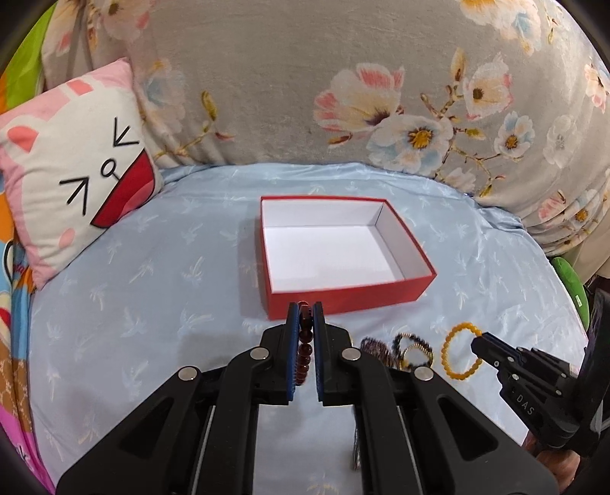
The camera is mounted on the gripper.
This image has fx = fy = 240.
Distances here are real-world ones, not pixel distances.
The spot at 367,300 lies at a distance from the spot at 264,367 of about 24.1cm.
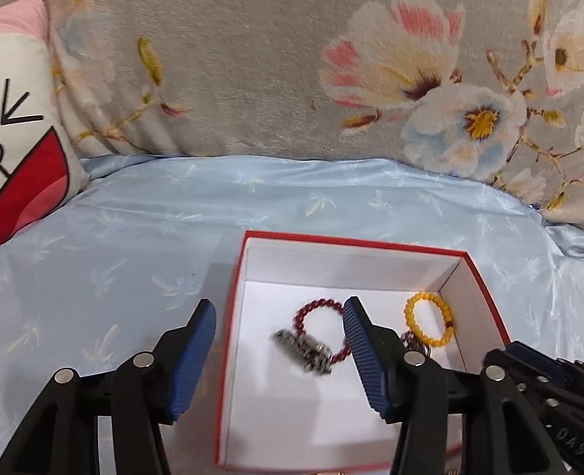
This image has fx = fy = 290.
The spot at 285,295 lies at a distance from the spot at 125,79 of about 35.0cm.
